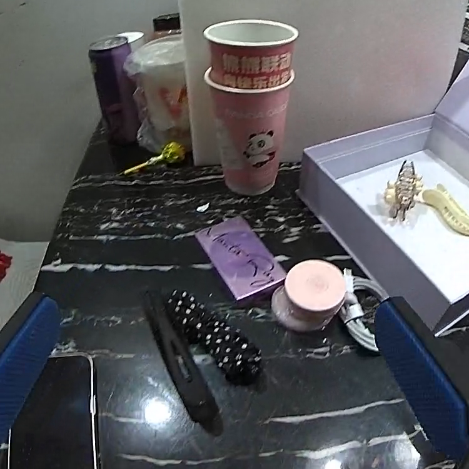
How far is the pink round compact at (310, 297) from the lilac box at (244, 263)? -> Approx. 7.2 cm.
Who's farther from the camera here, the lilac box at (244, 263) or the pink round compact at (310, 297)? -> The lilac box.
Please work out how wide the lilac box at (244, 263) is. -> Approx. 4.9 cm.
